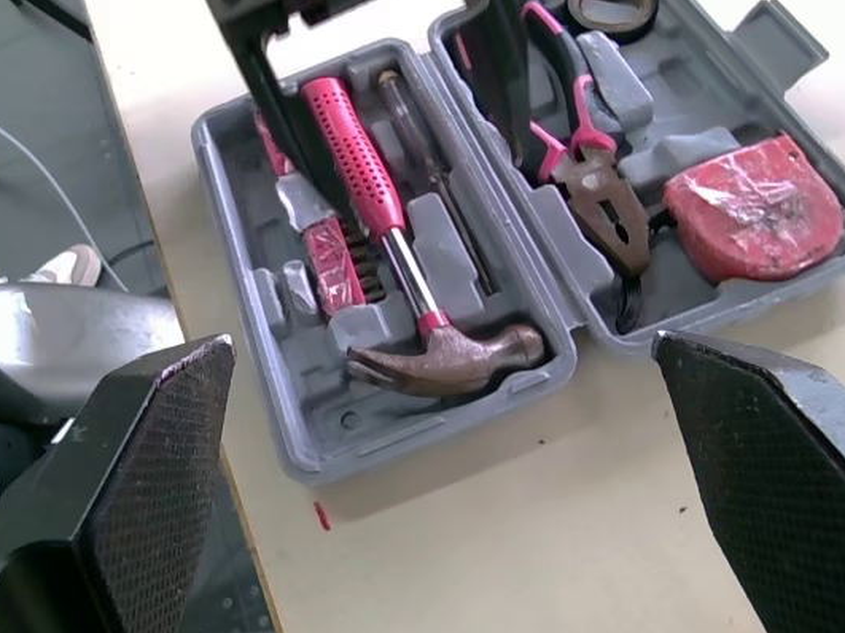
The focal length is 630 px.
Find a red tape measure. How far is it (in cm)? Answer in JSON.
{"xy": [751, 209], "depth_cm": 24.0}
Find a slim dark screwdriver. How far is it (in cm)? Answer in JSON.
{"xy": [430, 163], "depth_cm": 29.0}
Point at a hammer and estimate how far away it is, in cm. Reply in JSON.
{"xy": [392, 248], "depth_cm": 27.1}
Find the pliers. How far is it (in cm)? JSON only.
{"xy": [589, 163], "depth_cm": 27.0}
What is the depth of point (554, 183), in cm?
27.2
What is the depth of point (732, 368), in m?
0.079
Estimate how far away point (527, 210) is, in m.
0.260
